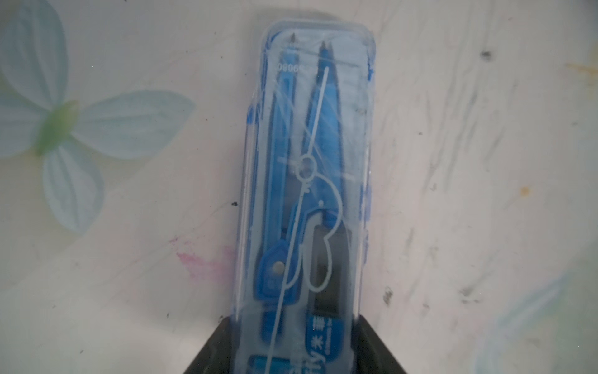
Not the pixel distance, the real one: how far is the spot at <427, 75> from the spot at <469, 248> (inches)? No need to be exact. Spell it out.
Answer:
Four inches.
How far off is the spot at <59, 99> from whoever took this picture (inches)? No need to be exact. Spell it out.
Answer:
Four inches.
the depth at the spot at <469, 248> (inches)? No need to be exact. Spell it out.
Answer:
Four inches.
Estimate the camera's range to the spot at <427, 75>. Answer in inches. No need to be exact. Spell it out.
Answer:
Five inches.
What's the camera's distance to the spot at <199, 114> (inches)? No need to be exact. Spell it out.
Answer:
Four inches.
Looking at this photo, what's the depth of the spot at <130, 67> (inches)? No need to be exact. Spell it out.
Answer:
Four inches.
